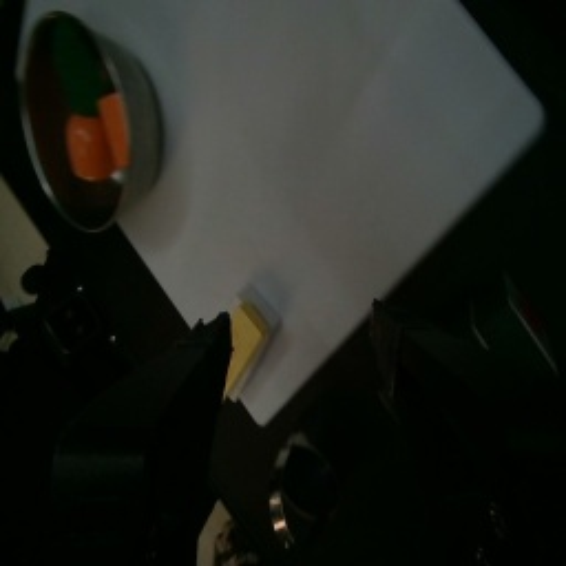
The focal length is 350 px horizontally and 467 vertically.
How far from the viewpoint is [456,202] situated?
0.653ft

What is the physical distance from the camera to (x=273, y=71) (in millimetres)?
230

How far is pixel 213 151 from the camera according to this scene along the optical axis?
26.4 centimetres

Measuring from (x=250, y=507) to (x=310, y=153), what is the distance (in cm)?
25.7

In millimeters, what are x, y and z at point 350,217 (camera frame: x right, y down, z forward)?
(43, -31, 229)

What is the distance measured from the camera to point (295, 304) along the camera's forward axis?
262 millimetres

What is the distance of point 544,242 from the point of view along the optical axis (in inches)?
7.32

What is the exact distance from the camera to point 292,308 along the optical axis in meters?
0.264

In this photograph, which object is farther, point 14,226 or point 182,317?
point 14,226

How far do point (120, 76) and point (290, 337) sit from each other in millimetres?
183

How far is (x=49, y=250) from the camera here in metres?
0.396

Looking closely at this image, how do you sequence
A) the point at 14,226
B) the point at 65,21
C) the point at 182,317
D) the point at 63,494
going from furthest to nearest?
the point at 14,226, the point at 182,317, the point at 65,21, the point at 63,494

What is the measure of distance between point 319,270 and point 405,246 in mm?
60

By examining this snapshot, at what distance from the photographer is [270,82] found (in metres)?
0.232

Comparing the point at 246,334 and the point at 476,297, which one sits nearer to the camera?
the point at 476,297

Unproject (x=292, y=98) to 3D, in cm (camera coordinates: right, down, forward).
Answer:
(0.5, -9.0, 22.8)

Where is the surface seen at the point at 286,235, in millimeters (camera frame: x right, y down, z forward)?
(1, -25, 253)

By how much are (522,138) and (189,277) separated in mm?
248

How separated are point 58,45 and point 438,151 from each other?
0.268 m

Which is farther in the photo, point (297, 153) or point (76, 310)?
point (76, 310)

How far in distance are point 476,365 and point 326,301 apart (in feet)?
0.530

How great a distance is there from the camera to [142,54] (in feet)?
0.899

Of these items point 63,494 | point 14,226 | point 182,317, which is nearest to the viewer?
point 63,494
